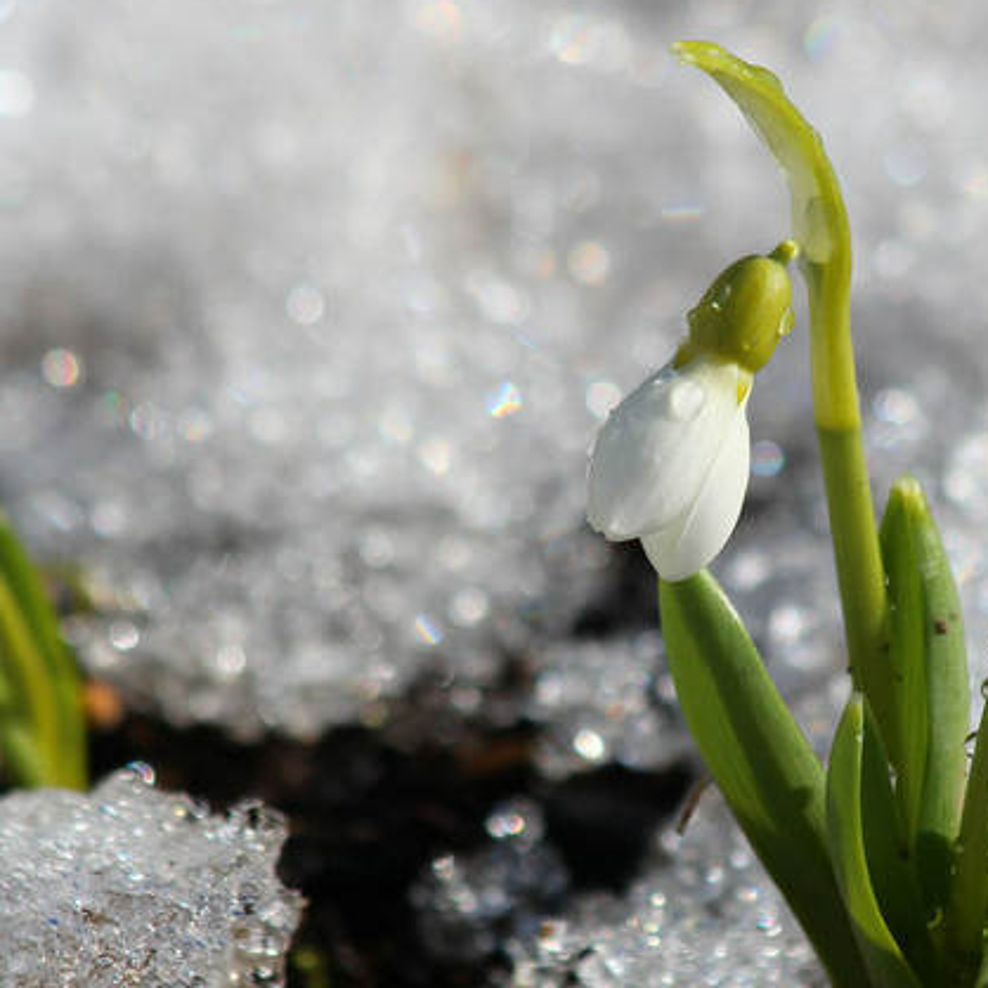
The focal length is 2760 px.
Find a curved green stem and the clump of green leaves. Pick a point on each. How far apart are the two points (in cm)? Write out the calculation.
Curved green stem: at (826, 360), depth ≈ 23.0 cm
Clump of green leaves: at (908, 719), depth ≈ 24.9 cm
Difference across the image ≈ 3.2 cm
Depth difference = 24.9 − 23.0 = 1.9 cm
Straight-line distance = √(difference across the image² + depth difference²) = √(3.2² + 1.9²) = 3.7 cm
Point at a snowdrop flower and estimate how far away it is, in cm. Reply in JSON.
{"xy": [691, 426], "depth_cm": 21.6}
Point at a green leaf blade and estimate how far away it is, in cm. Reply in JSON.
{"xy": [774, 797], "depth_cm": 25.1}
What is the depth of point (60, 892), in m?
0.270
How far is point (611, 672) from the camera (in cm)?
34.5
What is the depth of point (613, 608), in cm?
36.5
